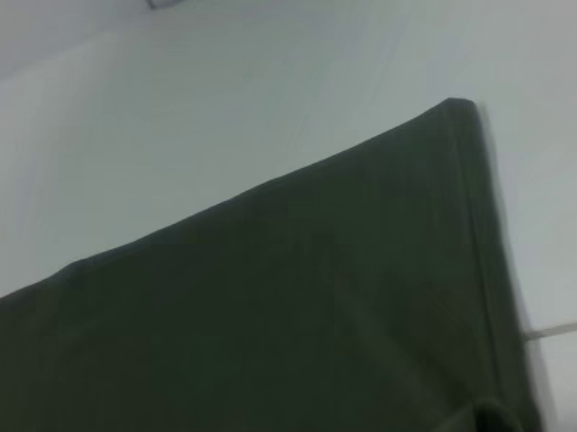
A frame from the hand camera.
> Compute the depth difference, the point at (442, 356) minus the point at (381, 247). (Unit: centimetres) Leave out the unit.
-7.8
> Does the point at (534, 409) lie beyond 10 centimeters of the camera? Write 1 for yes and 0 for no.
1
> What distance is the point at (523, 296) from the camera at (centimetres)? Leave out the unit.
38.5
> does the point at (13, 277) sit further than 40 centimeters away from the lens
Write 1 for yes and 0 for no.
1
